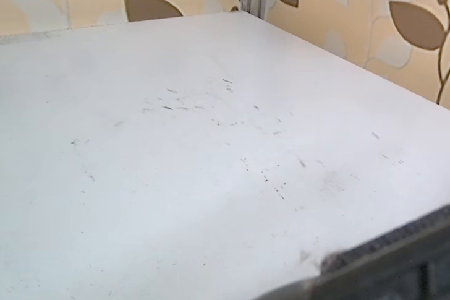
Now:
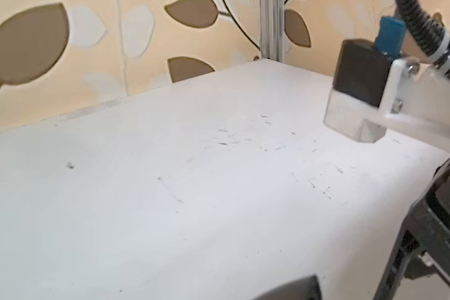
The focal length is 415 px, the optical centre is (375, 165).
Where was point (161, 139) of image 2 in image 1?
[91, 90]
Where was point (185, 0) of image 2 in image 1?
out of view
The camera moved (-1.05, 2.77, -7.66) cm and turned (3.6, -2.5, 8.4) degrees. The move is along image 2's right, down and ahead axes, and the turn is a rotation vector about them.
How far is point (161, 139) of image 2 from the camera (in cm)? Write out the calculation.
In image 1: (91, 90)
Lens distortion: small, but non-square pixels can throw off triangulation
Depth by eye ≈ 51.3 cm
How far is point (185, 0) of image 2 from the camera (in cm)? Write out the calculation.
In image 1: out of view, so can't triangulate
Depth by eye ≈ 70.1 cm
